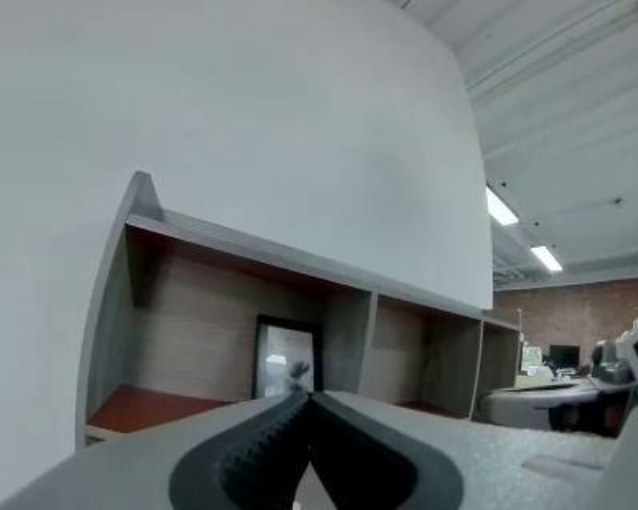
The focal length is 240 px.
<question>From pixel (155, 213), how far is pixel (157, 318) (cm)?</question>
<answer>15.1 cm</answer>
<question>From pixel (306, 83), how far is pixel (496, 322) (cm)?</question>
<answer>71.8 cm</answer>
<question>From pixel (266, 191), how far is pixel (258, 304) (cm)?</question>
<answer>19.7 cm</answer>
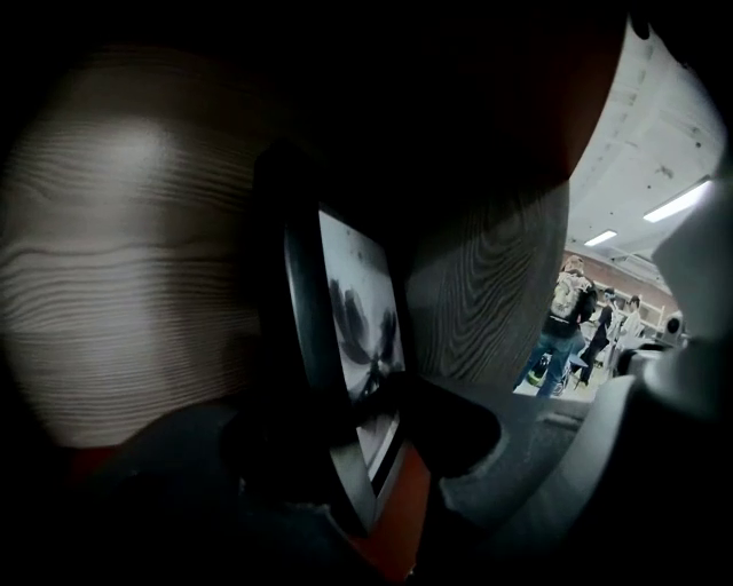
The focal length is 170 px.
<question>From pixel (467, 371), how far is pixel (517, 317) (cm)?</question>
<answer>5.2 cm</answer>
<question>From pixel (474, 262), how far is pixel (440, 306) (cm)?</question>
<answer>3.9 cm</answer>
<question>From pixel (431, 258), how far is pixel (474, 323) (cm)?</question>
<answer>5.6 cm</answer>
